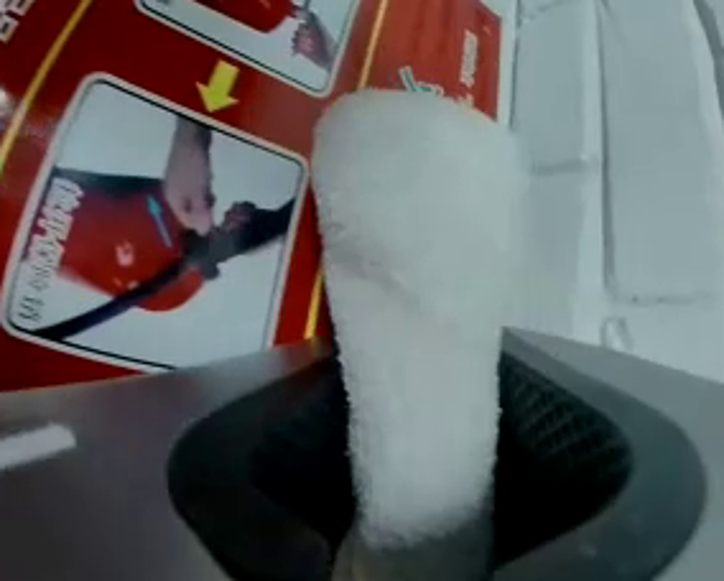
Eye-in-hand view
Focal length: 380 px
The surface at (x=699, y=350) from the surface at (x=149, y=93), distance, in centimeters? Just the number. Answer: 20.3
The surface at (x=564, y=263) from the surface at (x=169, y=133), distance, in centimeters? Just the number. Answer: 17.5
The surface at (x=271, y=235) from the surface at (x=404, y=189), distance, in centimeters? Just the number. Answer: 3.9
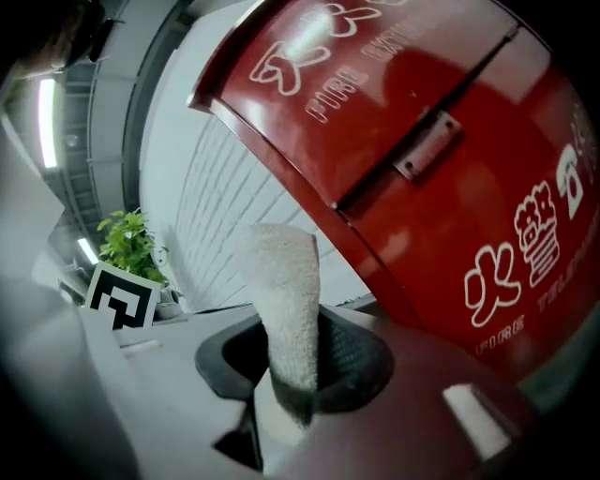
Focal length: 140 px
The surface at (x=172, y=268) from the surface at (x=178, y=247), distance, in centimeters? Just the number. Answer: 51.3
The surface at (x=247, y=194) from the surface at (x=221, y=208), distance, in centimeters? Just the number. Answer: 16.2
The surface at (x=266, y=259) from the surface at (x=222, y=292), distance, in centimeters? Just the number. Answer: 76.7
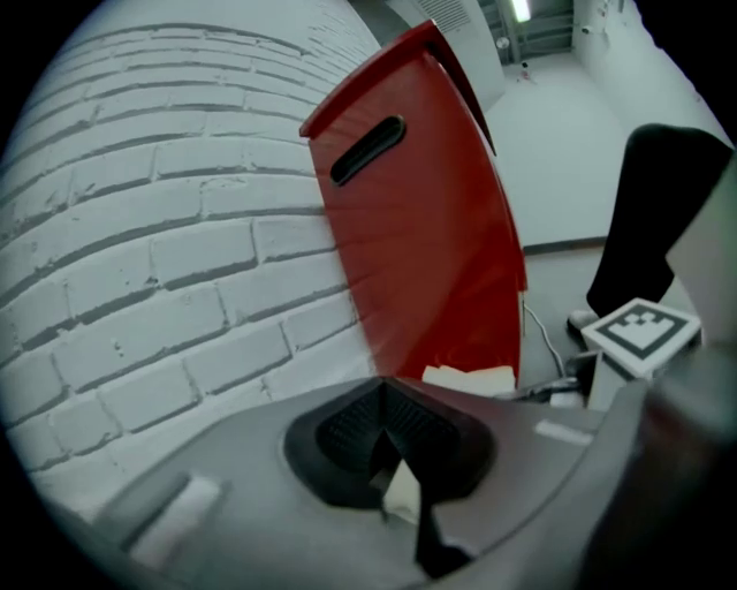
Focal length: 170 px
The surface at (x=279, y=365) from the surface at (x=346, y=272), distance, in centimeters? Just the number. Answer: 16.7
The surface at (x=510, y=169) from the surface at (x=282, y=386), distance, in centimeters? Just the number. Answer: 335.8
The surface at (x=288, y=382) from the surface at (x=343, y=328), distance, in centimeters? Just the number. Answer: 11.4
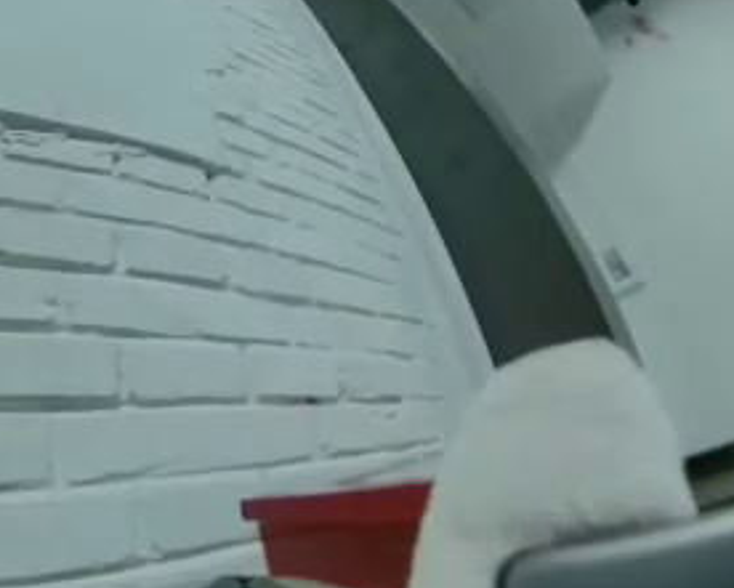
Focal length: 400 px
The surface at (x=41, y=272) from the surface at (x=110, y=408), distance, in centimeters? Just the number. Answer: 13.4
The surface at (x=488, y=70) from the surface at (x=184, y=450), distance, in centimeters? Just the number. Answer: 299.7
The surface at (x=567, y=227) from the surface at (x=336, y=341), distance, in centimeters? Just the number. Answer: 50.7
